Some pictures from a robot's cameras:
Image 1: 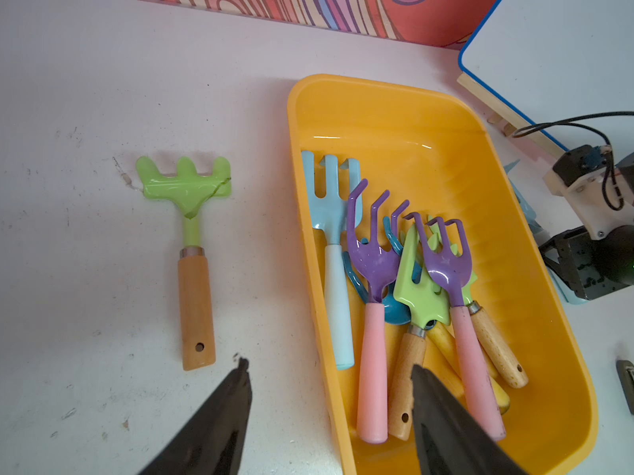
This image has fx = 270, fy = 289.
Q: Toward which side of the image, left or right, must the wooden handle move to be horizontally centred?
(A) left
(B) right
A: B
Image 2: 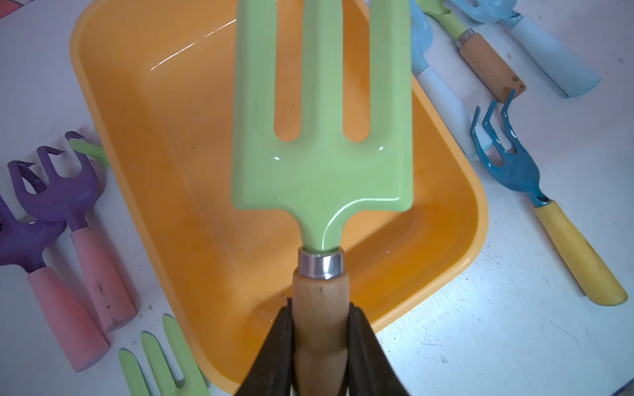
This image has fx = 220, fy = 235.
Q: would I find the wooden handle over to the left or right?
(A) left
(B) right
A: B
